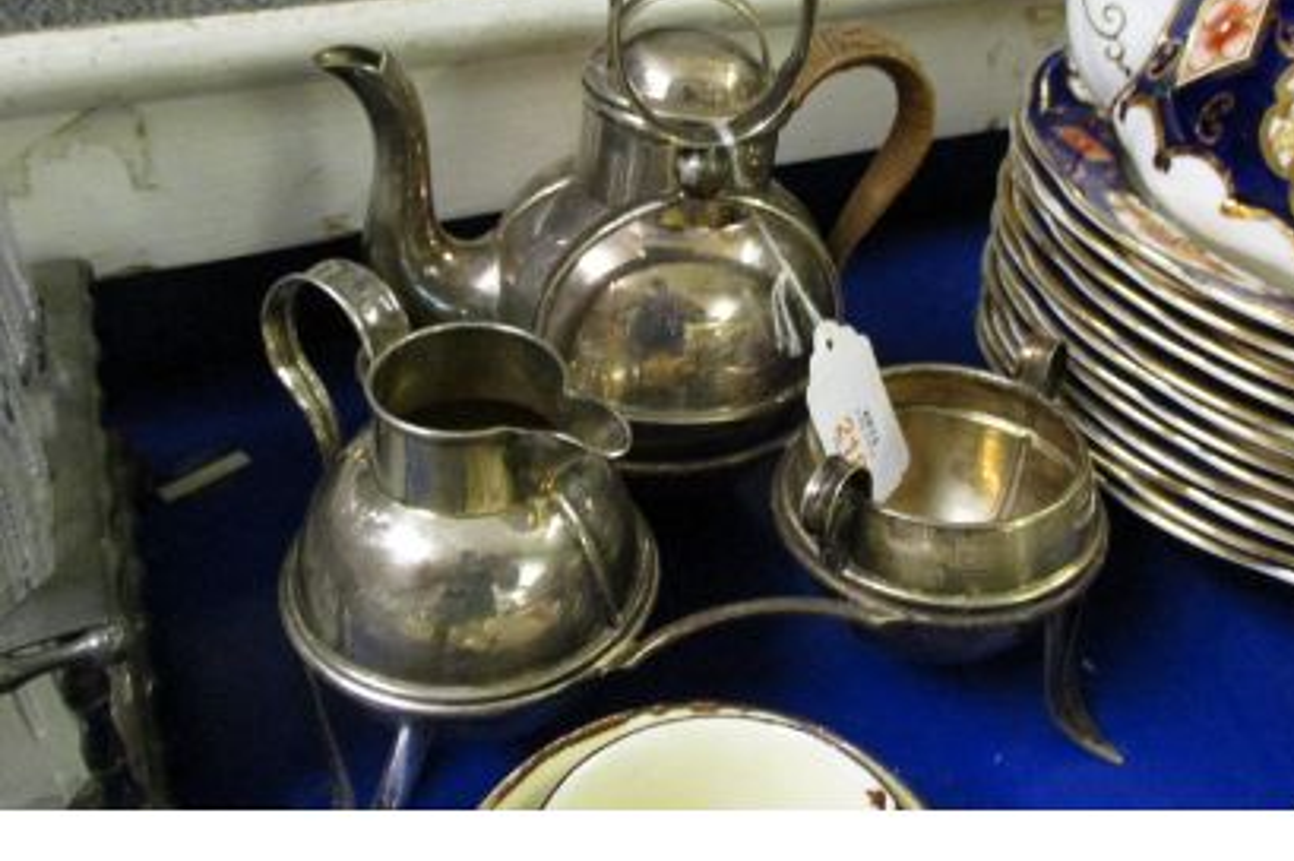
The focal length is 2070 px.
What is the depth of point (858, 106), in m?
0.869
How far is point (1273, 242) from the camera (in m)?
0.645
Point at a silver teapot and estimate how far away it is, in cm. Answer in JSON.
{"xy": [659, 210], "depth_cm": 66.4}
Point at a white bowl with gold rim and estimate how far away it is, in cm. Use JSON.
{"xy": [700, 767], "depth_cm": 57.7}
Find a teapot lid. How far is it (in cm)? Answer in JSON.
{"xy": [684, 74], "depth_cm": 65.5}
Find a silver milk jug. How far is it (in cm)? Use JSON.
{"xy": [457, 514], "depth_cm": 58.2}
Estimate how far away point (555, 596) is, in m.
0.587
